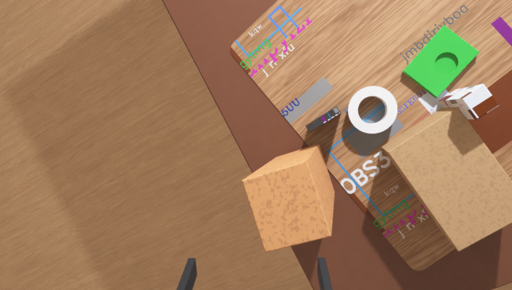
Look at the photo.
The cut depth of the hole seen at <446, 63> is 0.4 cm.
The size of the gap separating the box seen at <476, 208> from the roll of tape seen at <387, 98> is 1.6 cm.
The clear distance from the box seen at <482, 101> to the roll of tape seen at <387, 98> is 4.6 cm.
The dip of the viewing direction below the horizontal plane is 76°.
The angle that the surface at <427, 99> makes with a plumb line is 90°.
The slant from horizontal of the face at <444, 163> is 0°.
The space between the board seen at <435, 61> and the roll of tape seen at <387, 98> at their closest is 2.8 cm.
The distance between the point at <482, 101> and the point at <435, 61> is 9.6 cm.
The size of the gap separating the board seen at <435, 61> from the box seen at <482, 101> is 0.4 cm.
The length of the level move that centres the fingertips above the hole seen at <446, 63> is 19.4 cm.
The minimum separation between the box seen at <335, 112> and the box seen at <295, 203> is 1.7 cm.
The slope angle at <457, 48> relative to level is 0°.
